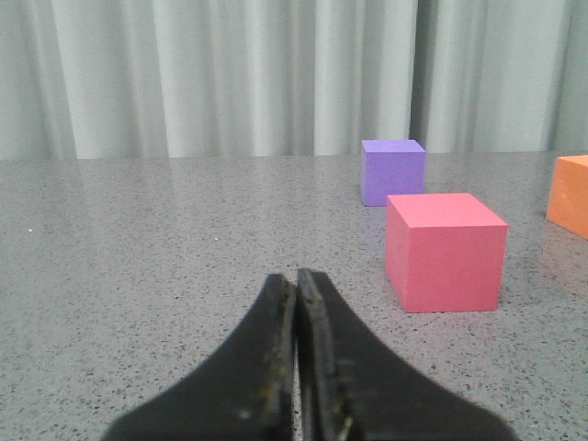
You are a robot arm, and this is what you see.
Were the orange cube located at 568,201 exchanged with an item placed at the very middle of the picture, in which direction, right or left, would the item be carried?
Right

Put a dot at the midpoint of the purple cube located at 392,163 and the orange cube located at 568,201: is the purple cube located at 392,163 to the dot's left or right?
Left

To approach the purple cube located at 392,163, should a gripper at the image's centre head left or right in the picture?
Right

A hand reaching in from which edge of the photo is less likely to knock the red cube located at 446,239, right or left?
Left

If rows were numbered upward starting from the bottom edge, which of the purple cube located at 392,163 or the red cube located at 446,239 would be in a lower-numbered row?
The red cube

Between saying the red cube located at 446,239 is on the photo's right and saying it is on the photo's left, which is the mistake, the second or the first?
The second

